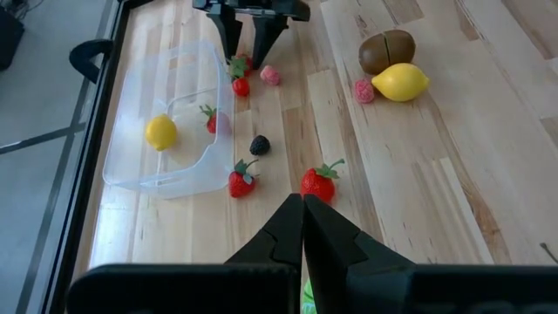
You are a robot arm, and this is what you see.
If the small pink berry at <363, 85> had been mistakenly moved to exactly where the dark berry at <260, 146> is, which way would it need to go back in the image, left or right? right
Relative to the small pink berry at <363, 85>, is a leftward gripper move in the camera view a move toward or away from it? away from
